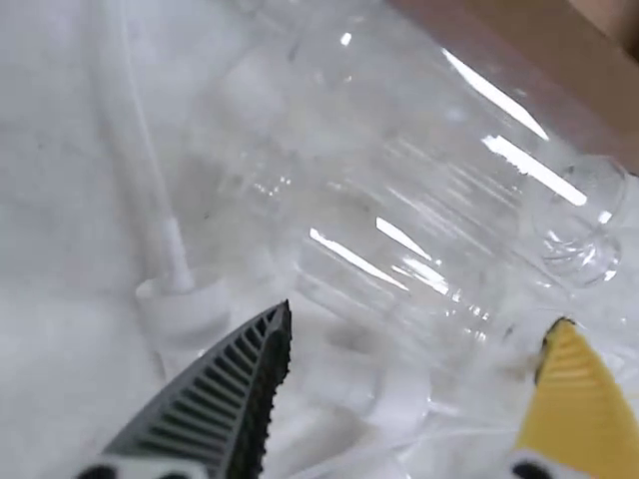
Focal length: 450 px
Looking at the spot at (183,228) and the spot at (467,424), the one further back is the spot at (467,424).
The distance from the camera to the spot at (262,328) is 11.5 centimetres.
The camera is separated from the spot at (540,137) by 16.6 centimetres.
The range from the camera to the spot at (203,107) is 13.8 centimetres.
